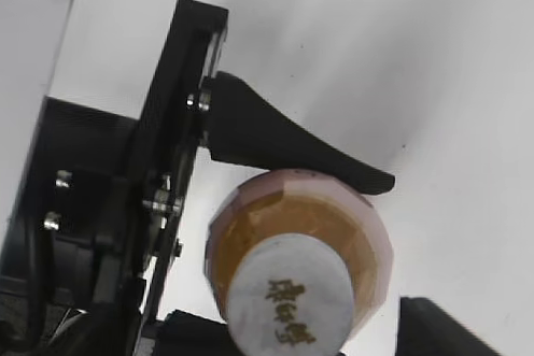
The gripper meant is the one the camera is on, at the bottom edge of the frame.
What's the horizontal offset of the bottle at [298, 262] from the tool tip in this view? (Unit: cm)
Right 0.9 centimeters.
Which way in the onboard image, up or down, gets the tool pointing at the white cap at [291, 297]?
Up.
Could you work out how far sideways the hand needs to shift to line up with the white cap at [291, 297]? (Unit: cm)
Right 0.7 centimeters.
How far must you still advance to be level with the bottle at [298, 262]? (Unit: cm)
0.5 centimeters.
